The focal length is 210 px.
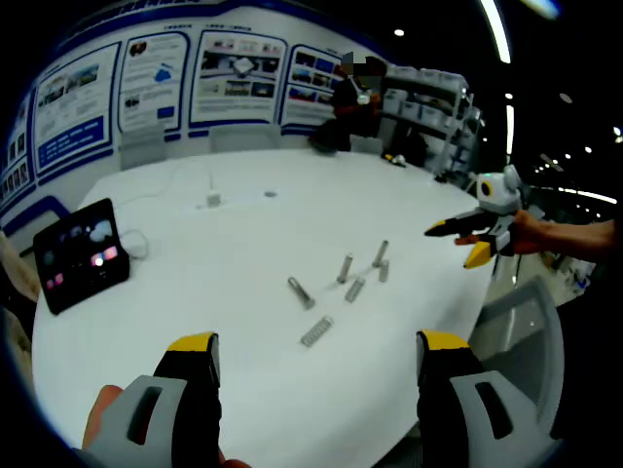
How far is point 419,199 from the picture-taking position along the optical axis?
81.8 centimetres

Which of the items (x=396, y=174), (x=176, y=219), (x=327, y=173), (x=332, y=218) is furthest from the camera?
(x=396, y=174)

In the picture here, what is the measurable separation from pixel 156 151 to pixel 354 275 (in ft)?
6.061

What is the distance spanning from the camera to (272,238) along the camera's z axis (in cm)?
41.0

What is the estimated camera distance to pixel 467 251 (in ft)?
1.708

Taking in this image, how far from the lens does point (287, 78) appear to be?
68.99 inches

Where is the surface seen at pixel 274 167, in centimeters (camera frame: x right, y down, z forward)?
(-16.9, -29.7, 81.1)

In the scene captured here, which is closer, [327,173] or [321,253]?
[321,253]

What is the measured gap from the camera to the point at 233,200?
51.3 centimetres

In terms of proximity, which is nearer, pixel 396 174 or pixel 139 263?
pixel 139 263

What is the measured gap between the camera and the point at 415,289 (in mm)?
354

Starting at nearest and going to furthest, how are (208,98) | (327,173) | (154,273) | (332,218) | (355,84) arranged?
(154,273), (332,218), (327,173), (355,84), (208,98)

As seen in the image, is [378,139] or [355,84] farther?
[378,139]

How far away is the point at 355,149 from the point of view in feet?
4.934

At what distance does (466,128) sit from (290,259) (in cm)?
347.7

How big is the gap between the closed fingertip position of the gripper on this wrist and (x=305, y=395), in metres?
0.134

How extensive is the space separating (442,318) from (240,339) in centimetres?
32.9

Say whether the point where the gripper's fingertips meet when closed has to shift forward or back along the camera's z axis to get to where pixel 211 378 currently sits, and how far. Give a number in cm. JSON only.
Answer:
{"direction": "back", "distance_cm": 5.2}

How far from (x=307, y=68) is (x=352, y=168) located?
1775mm

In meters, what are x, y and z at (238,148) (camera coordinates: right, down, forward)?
(-0.411, -0.483, 0.981)

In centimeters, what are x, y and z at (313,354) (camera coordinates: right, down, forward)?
(-0.1, 14.3, 22.9)

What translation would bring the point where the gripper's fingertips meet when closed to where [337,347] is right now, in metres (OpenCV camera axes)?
(0.026, 0.082, 0.126)

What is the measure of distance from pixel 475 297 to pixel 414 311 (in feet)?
0.658

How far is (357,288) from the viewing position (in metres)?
0.328

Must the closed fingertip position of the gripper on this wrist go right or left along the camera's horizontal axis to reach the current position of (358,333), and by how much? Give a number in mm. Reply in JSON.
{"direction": "right", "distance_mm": 58}

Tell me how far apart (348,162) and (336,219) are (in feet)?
2.444

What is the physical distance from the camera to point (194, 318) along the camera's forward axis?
232mm
